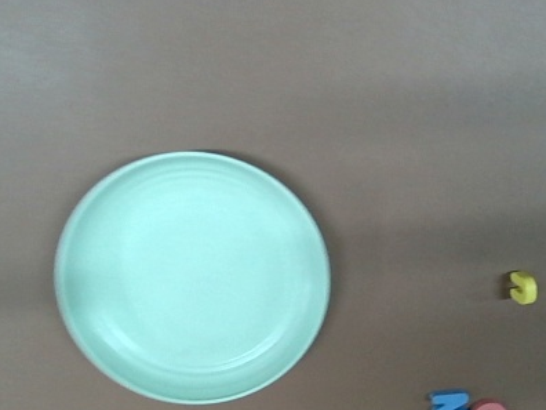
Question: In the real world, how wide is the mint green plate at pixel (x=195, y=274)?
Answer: Close to 19.9 cm.

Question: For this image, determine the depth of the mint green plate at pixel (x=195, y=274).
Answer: Depth: 41.7 cm.

